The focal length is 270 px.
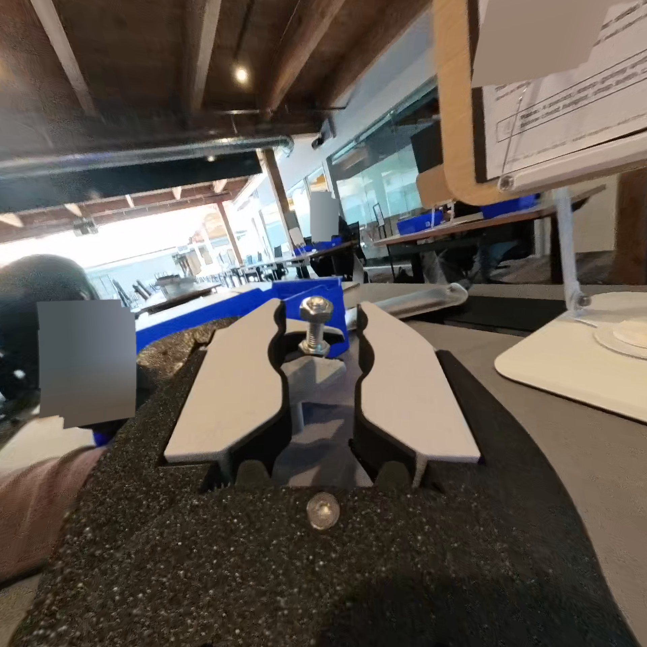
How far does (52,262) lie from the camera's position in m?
0.130

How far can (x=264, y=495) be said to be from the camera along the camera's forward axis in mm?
50

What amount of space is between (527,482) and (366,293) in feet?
2.061

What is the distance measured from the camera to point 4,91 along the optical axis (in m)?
3.033

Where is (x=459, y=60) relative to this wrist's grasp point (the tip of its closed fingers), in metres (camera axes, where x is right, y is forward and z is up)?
(0.133, 0.121, 0.245)

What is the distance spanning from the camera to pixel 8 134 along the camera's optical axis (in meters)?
3.366

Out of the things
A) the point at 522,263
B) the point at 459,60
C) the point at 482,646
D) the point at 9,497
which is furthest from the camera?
the point at 522,263

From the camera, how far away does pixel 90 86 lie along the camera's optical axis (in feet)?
10.979

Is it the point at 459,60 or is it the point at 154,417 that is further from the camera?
the point at 459,60

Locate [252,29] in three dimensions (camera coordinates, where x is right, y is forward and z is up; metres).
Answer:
(-0.852, 3.277, 3.549)

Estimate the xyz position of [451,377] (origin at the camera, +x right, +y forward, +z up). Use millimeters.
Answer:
(38, 82, -16)

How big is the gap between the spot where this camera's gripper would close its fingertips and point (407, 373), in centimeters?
7.0

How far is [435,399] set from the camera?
0.074m

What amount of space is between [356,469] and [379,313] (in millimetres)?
134

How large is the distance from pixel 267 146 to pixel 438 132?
4.137 meters

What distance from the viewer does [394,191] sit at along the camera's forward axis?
15.489 feet

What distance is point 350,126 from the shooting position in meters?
4.903

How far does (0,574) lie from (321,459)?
212 millimetres

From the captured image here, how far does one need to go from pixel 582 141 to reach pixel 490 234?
1.548m

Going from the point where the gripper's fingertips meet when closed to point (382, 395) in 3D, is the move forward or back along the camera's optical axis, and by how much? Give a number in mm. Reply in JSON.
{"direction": "back", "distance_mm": 67}

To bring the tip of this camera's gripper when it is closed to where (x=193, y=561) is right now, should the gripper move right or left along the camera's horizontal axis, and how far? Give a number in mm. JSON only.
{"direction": "left", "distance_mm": 19}

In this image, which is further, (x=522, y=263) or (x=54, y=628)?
(x=522, y=263)

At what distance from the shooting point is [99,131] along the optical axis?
3.746m

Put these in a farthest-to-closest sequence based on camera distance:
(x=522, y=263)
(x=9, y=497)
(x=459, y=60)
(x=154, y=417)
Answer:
(x=522, y=263) > (x=459, y=60) > (x=9, y=497) > (x=154, y=417)

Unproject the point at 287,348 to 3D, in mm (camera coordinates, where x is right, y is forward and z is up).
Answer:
(-23, 178, -16)

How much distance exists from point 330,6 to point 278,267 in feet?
10.125
